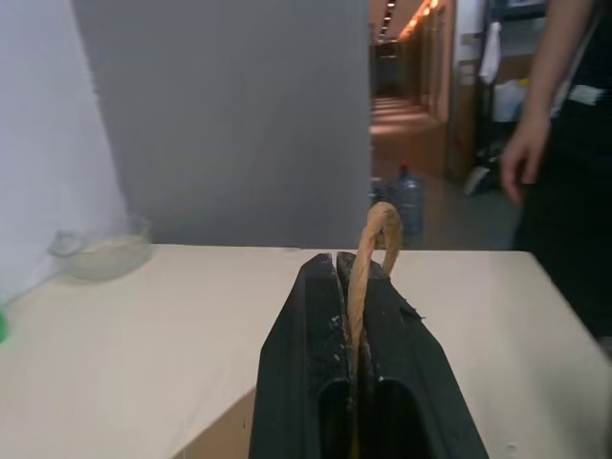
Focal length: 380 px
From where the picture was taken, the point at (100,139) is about 761 millimeters away.
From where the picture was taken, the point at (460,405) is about 57 millimeters away.
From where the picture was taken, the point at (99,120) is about 757 millimeters away.
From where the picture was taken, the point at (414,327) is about 68 millimeters away.
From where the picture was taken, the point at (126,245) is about 638 millimeters away.
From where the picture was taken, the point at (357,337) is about 66 millimeters away.
